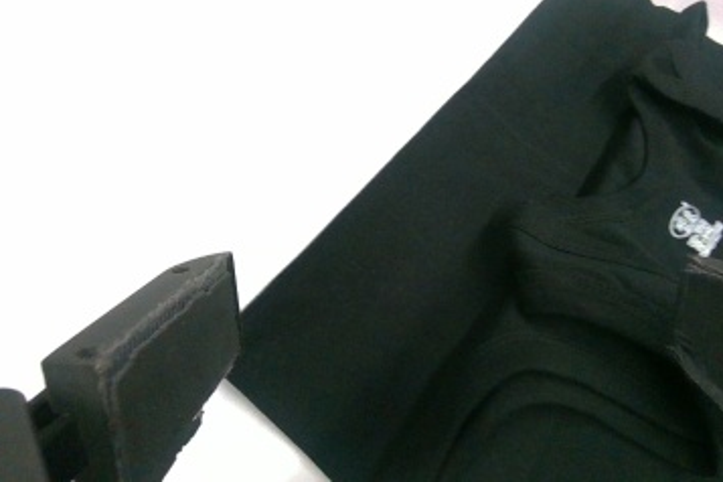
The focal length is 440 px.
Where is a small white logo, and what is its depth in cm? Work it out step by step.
Position in the image: (687, 225)
Edge pixels: (675, 214), (715, 242)
Apparent size = √((715 - 675)² + (242 - 214)²) = 49 px
Real size ≈ 2.4 cm
Depth = focal length × real size / apparent size = 440 × 2.4 / 49 = 21.6 cm
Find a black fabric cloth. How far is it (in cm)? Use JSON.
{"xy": [432, 367], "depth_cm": 18.4}
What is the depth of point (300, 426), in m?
0.168
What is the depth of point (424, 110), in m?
0.248
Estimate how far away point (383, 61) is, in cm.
26.1
